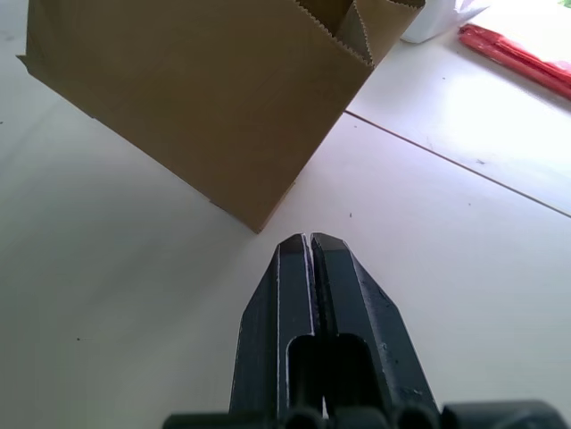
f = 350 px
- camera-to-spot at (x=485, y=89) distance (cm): 39.0
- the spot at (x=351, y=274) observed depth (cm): 7.2
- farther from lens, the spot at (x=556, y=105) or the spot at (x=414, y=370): spot at (x=556, y=105)
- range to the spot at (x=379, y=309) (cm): 6.6
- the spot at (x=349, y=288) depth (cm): 6.8
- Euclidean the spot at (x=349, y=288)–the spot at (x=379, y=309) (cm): 0.7
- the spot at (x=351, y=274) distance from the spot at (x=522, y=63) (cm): 46.6
